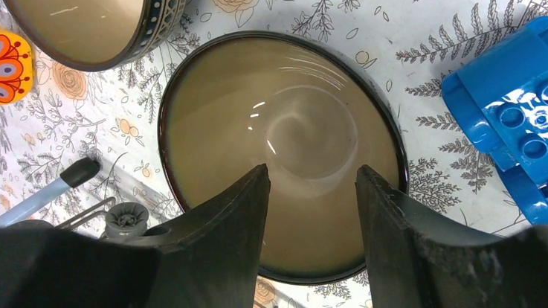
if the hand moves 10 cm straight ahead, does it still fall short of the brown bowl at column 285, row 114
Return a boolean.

False

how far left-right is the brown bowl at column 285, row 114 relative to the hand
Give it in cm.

To be in line with the brown bowl at column 285, row 114, the fingertips should slide 1.6 cm left.

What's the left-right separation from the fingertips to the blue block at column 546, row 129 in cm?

In the left-right direction, the blue block at column 546, row 129 is displaced from the claw by 9.3 cm right.

